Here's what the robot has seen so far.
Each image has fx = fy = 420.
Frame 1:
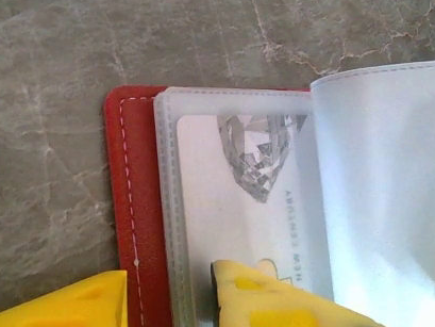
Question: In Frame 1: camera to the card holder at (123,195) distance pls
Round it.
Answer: 9 cm

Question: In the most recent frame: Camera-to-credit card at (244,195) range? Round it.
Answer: 11 cm

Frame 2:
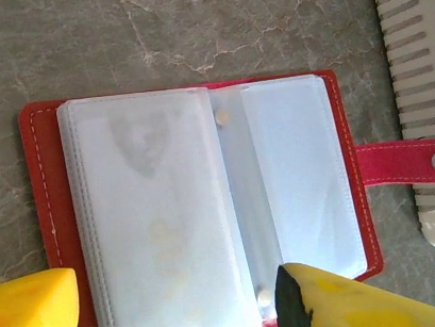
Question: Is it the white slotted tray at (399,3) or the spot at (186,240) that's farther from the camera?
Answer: The white slotted tray at (399,3)

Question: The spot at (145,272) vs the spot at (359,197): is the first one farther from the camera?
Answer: No

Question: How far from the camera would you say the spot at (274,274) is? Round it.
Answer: 17 cm

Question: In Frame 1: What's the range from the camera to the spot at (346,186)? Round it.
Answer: 12 cm

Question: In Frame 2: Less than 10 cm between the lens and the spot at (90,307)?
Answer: No

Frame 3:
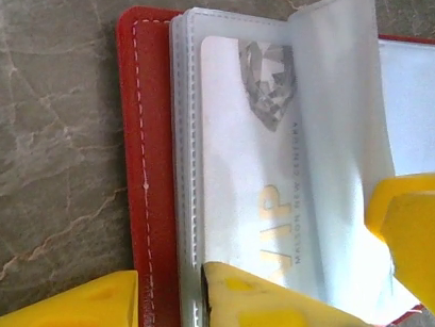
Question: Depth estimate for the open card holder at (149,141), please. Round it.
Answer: 9 cm

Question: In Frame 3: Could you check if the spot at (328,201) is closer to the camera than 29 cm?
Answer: Yes

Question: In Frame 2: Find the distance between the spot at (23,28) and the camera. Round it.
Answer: 13 cm

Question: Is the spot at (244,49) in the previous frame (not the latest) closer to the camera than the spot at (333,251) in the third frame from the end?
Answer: No

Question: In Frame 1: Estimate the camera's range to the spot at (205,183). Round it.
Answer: 10 cm

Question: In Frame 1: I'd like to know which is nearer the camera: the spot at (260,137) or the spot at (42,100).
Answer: The spot at (42,100)

